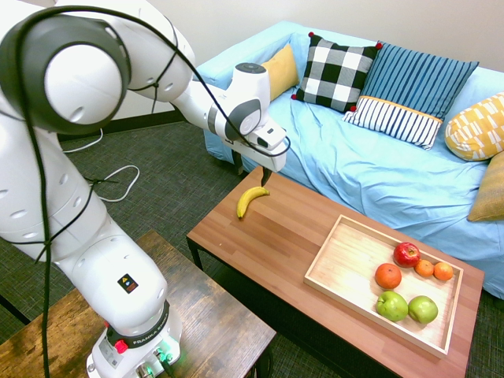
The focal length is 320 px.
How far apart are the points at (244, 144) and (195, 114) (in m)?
0.20
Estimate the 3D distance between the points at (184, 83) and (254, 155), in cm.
41.6
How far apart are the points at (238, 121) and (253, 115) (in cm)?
4.4
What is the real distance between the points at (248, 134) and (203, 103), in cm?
11.6
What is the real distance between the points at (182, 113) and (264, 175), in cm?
30.1
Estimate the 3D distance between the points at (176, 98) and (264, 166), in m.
0.44
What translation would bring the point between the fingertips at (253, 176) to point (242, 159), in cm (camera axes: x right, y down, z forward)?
-3.0, -5.1, -1.7
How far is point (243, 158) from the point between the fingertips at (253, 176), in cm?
6.2
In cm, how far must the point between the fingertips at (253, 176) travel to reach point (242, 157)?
6.9
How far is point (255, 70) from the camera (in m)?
0.69
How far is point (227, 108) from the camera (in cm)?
65.9
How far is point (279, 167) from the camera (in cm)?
82.3
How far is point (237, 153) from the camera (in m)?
0.91
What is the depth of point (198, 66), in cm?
48.5
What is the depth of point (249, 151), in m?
0.86
